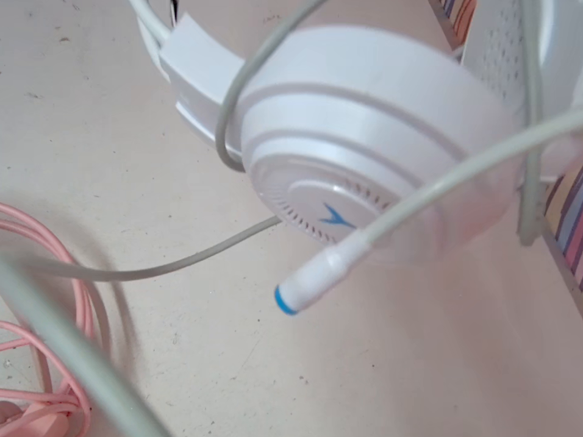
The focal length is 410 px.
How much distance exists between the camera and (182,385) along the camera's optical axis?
0.940 feet

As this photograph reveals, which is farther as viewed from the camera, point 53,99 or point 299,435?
point 53,99

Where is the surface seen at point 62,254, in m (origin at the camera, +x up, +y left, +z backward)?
(-0.023, 0.160, -0.267)

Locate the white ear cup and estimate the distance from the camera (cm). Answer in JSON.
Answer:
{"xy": [367, 144], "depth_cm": 11.9}

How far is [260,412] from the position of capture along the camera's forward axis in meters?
0.299

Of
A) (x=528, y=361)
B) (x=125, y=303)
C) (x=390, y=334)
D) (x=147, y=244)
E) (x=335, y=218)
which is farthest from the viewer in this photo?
(x=528, y=361)

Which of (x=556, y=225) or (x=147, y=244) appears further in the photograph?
(x=556, y=225)

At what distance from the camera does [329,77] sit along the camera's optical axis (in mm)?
120

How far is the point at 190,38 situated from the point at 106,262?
0.664 ft

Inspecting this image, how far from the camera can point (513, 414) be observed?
37.3 cm

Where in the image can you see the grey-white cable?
[114, 394]

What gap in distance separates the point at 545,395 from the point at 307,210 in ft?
1.183

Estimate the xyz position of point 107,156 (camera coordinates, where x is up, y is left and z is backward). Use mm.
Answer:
(47, 153, -326)

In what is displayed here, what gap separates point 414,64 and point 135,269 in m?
0.254

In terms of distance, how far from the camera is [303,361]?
32.4cm

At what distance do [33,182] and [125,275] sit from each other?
0.327 ft

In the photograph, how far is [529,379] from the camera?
1.286ft

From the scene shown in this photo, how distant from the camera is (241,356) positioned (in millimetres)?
308

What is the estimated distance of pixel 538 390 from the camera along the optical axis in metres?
0.390
